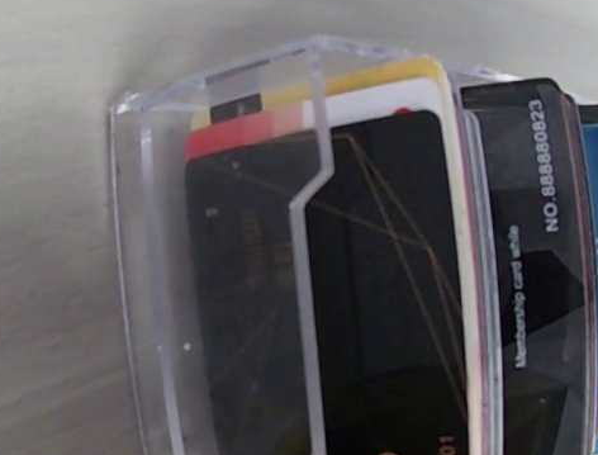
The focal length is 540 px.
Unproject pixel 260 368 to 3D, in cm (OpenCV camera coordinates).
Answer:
(-0.7, 2.6, 9.7)

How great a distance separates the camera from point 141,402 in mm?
104

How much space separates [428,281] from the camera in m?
0.084

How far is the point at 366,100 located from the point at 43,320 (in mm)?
72

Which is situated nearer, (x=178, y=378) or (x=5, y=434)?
(x=5, y=434)

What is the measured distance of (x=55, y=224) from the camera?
3.83 inches

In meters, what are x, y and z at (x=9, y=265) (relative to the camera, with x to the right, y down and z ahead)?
(-0.055, 0.006, 0.090)

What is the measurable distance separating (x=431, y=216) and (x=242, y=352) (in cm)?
4.4

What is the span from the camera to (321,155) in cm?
9.1

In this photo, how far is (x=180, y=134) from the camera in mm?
110

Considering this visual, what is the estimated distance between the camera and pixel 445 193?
84 mm

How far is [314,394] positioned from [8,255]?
6.3 cm

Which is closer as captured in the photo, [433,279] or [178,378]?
[433,279]

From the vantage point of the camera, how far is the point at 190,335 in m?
0.107

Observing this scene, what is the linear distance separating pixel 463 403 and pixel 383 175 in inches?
1.57

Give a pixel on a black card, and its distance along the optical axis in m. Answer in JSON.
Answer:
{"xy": [392, 306], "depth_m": 0.086}

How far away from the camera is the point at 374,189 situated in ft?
0.289
